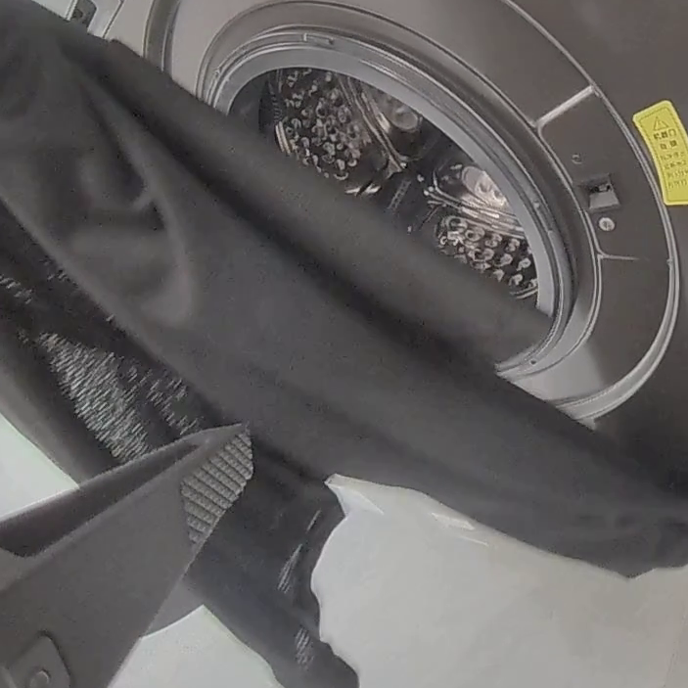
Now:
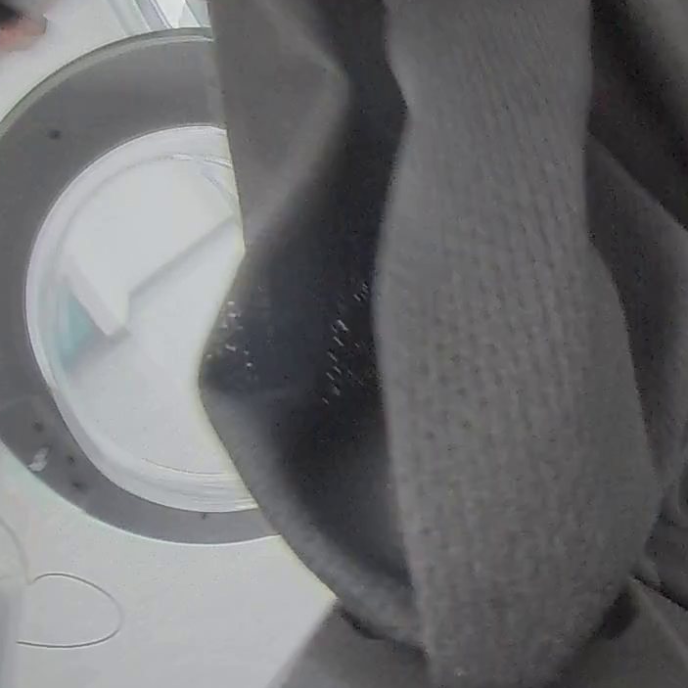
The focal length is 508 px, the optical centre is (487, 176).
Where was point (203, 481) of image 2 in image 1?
hidden
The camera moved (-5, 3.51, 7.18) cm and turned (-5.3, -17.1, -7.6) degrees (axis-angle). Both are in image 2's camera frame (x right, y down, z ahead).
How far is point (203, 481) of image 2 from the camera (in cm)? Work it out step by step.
Same point in image 1: hidden, so can't triangulate
Depth by eye ≈ 35.9 cm
